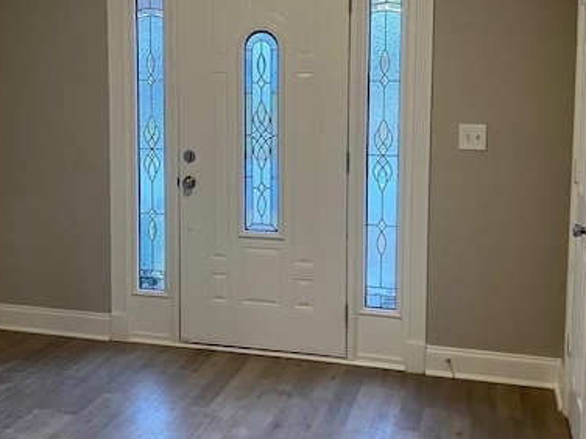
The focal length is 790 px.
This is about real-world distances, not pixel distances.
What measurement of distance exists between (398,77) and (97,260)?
6.17ft

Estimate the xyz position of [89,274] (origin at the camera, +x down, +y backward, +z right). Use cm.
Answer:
(30, -429, -111)

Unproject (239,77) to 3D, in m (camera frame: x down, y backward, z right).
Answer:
(-0.71, -3.89, -0.27)

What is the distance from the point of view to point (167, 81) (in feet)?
13.0

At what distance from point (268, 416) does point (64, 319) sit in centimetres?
153

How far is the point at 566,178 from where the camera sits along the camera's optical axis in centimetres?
360

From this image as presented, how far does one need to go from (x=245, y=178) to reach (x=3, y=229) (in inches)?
57.5

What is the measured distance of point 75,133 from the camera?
415cm

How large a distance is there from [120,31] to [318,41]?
1.04 meters

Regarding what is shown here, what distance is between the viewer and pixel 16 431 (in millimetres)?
3224

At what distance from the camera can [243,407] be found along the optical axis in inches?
138

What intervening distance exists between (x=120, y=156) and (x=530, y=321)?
7.17ft

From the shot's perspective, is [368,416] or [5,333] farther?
[5,333]

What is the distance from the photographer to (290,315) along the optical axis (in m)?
4.08

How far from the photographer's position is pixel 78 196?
13.8ft

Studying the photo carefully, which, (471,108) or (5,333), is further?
(5,333)

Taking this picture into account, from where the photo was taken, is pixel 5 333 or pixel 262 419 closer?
pixel 262 419

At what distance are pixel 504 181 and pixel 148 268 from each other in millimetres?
1885

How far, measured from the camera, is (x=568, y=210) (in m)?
3.62

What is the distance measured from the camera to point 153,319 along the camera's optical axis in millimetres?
4255

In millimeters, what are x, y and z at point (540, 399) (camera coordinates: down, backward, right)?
(797, -3660, 1098)
